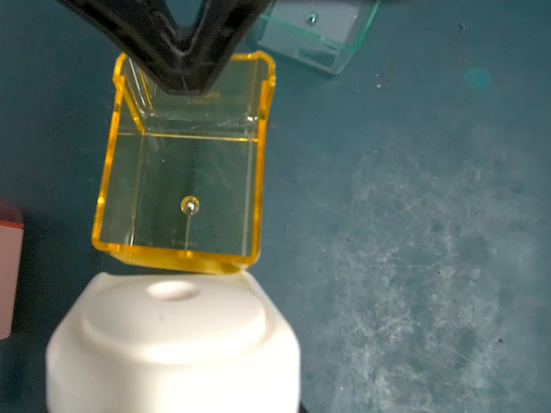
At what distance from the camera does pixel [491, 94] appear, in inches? 7.6 inches
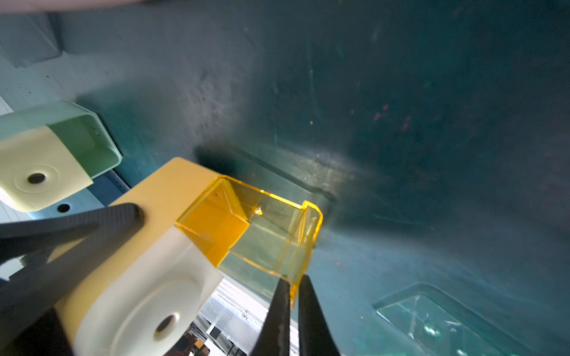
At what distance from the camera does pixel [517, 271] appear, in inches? 2.7 inches
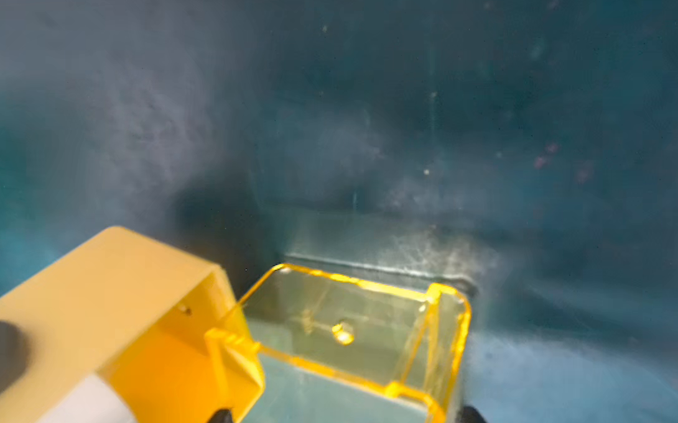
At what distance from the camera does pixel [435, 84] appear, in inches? 3.5 inches
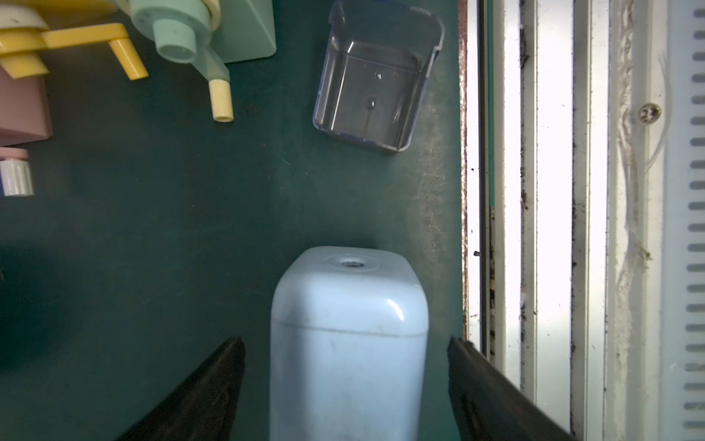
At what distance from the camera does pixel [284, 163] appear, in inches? 6.0 inches
